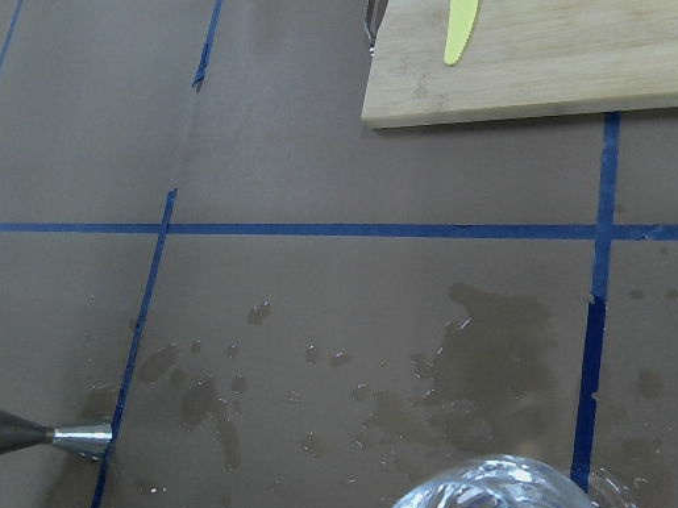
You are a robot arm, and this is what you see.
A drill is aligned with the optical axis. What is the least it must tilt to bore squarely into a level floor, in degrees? 36°
